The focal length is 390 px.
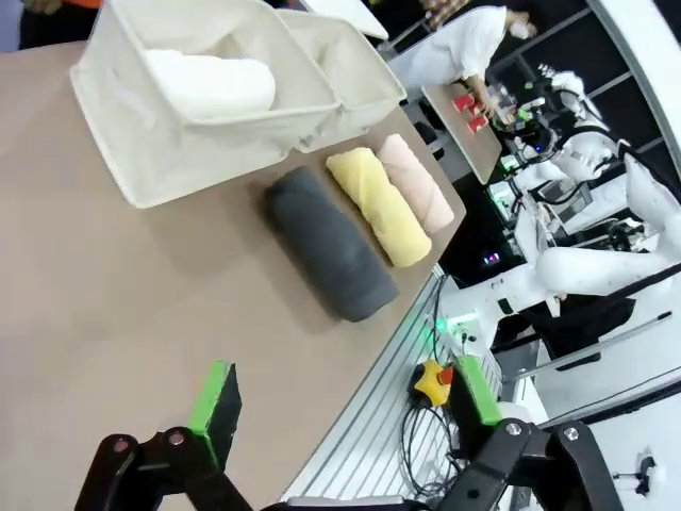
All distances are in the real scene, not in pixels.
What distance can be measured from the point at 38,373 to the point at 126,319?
10.0cm

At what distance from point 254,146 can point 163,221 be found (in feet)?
0.484

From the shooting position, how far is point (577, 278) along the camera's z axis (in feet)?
2.551

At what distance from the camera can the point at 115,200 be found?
35.1 centimetres

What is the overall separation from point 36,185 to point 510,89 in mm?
4434

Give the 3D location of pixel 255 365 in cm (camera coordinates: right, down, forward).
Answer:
(-9.0, 11.2, 39.8)

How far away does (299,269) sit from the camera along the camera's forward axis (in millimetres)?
506

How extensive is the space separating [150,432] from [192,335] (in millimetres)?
107

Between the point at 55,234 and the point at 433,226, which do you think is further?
the point at 433,226

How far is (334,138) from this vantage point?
66.9 centimetres

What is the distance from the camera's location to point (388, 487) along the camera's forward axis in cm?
64.7

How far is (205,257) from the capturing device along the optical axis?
1.341 ft

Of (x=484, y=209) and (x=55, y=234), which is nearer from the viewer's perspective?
(x=55, y=234)

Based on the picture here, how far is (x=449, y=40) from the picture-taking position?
1807mm

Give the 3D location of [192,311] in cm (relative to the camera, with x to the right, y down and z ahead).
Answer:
(-15.0, 5.1, 37.1)

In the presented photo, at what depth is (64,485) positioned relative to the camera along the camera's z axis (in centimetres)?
21.1

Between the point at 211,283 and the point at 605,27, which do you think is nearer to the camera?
the point at 211,283

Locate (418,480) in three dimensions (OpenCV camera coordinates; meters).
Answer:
(0.164, 0.455, 0.702)

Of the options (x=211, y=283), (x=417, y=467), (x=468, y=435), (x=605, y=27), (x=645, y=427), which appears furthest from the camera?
(x=605, y=27)

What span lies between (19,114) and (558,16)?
4461 mm

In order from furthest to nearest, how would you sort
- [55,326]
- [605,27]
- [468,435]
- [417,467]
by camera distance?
1. [605,27]
2. [417,467]
3. [55,326]
4. [468,435]

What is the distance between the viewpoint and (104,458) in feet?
0.263

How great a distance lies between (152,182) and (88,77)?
6.27 inches
